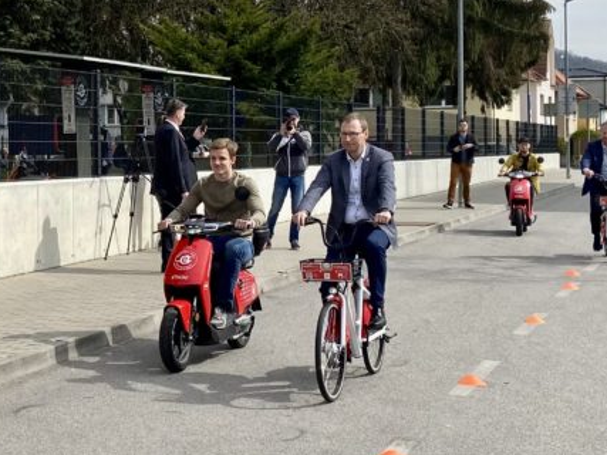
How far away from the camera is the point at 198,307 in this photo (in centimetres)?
899

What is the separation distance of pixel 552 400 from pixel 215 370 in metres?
2.40

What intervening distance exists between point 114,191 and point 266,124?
6.38 m

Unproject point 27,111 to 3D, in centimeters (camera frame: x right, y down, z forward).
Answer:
(-313, -131, 1441)

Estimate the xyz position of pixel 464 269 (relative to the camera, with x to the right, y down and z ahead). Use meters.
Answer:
(1.97, 0.51, 15.82)

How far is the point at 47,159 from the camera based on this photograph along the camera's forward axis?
48.9 feet

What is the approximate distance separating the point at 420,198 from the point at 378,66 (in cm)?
1185

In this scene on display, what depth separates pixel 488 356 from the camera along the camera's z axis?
30.7 feet

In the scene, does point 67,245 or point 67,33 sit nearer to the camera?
point 67,245

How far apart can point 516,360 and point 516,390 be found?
1142 millimetres

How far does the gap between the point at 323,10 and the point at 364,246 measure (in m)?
28.2

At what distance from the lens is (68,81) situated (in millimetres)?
15278

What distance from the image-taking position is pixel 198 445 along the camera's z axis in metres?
6.60

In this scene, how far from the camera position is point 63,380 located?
8627 mm

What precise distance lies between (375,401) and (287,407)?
54cm

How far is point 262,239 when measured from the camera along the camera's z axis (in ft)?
31.0

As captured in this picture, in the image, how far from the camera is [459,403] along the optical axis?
7.66 metres

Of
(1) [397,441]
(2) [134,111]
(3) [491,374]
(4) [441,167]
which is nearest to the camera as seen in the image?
(1) [397,441]

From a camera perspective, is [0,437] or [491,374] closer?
[0,437]

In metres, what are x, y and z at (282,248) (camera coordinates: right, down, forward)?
(-0.30, 0.29, 17.87)

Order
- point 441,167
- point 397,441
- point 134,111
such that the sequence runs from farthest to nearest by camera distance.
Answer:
point 441,167 → point 134,111 → point 397,441

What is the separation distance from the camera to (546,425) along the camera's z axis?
23.0 ft
